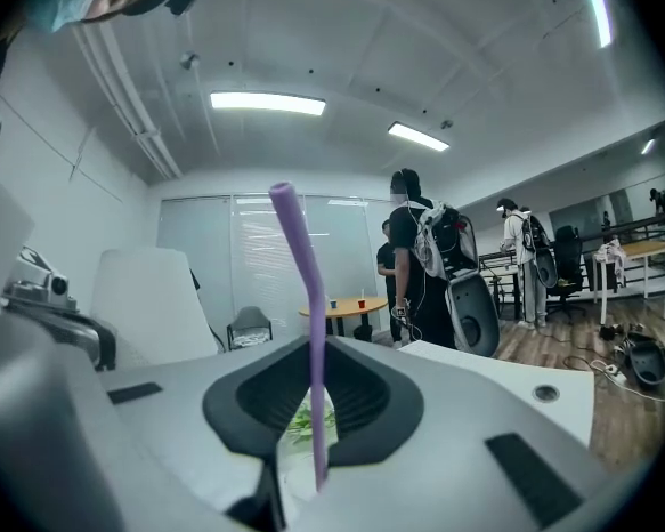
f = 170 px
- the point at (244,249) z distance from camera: 219.2cm.
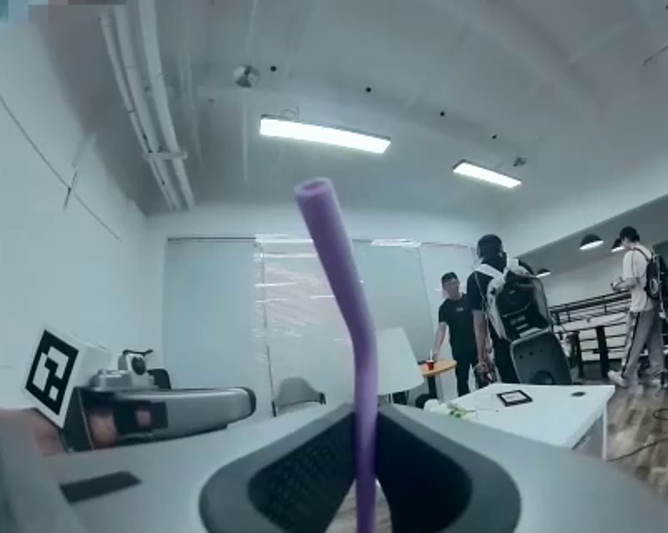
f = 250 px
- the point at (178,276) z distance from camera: 261.8cm.
